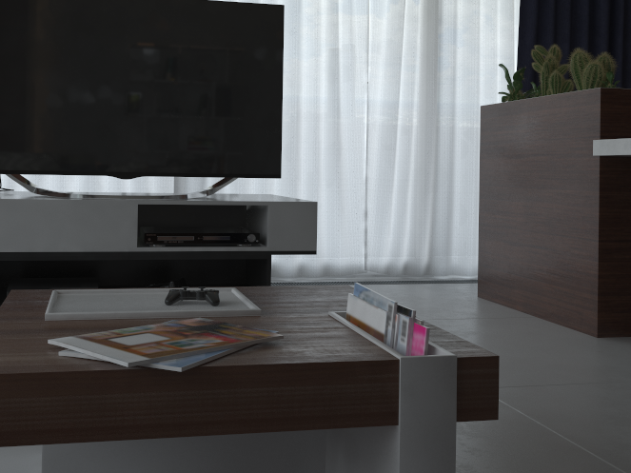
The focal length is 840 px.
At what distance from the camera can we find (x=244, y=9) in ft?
10.8

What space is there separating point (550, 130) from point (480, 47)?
158 centimetres

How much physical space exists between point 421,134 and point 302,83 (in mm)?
777

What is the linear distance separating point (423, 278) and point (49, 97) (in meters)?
2.60

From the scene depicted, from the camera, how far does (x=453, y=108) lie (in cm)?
497

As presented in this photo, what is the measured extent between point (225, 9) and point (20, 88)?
33.2 inches

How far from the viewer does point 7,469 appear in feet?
5.77

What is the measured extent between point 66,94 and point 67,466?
189cm

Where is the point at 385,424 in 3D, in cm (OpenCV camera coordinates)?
(11, 28, 131)

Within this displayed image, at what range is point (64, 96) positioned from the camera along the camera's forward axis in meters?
3.14

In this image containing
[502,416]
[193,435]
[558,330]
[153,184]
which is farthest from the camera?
[153,184]

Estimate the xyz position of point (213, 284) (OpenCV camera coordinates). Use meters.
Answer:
(-0.44, 0.20, 3.61)

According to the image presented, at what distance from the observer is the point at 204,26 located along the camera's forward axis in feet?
10.7

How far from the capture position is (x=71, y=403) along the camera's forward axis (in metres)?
1.18

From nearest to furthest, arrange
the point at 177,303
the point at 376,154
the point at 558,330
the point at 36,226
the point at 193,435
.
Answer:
the point at 193,435 < the point at 177,303 < the point at 36,226 < the point at 558,330 < the point at 376,154

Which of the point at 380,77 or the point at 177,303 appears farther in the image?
the point at 380,77

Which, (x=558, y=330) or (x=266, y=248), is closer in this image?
(x=266, y=248)

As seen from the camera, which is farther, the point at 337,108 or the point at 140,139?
the point at 337,108

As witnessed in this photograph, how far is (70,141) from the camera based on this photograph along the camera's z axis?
316 centimetres

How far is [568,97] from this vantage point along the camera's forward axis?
11.3 feet

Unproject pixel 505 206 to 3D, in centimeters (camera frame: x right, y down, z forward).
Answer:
(90, -15, 400)

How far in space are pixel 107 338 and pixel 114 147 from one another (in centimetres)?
198

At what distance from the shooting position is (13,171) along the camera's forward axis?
10.2ft
